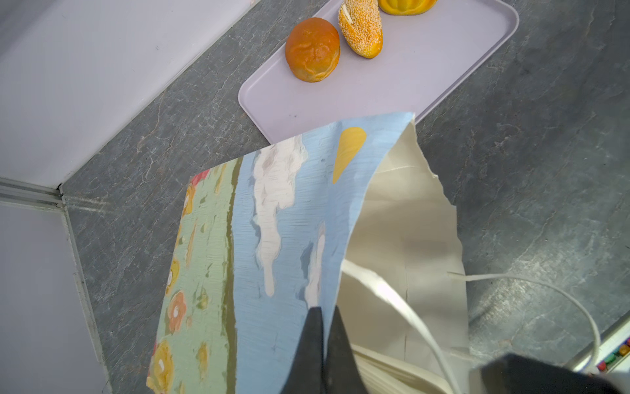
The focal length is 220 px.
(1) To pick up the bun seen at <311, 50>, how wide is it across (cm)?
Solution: It's about 8.8 centimeters across.
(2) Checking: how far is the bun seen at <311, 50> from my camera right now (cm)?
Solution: Maybe 34.2 centimeters.
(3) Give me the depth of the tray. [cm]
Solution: It's 33.8 centimeters away.
